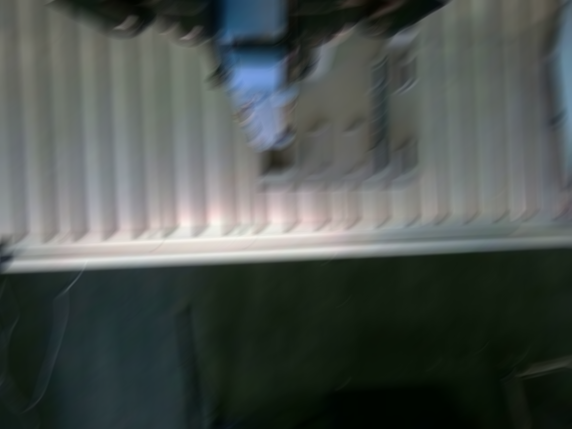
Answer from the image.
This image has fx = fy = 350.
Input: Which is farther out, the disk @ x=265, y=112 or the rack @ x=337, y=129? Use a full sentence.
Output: Between the disk @ x=265, y=112 and the rack @ x=337, y=129, the object deeper in the scene is the rack.
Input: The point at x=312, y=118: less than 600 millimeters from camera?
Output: Yep
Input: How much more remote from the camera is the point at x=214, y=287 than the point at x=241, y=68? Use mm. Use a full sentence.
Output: The point at x=214, y=287 sits deeper in the scene than the point at x=241, y=68, by 1147 millimeters.
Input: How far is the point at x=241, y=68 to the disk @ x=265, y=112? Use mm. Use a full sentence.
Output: The Euclidean distance from the point at x=241, y=68 to the disk @ x=265, y=112 measures 60 millimeters.
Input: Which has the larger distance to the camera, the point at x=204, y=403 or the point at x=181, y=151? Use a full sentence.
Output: Checking the point at x=204, y=403 against the point at x=181, y=151, the farther from the camera turns out to be the point at x=204, y=403.
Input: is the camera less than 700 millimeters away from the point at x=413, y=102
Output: Yep
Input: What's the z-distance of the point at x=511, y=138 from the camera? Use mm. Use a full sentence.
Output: The distance from the camera to the point at x=511, y=138 comes out to 460 millimeters.
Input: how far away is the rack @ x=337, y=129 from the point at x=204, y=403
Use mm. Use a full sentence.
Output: Measured point to point, the point at x=204, y=403 and the rack @ x=337, y=129 are 1191 millimeters apart.
